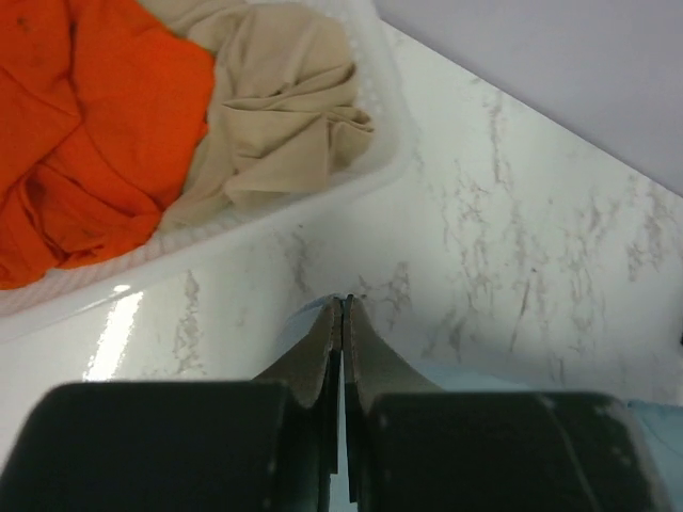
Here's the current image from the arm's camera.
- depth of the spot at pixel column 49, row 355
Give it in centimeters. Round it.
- 32 centimeters
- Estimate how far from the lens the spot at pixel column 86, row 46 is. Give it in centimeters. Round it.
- 29 centimeters
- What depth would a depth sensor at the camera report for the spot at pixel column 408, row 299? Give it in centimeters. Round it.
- 42 centimeters
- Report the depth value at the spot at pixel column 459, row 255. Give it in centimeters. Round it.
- 44 centimeters
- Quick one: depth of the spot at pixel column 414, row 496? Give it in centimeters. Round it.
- 3 centimeters
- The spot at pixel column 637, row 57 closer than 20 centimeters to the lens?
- no
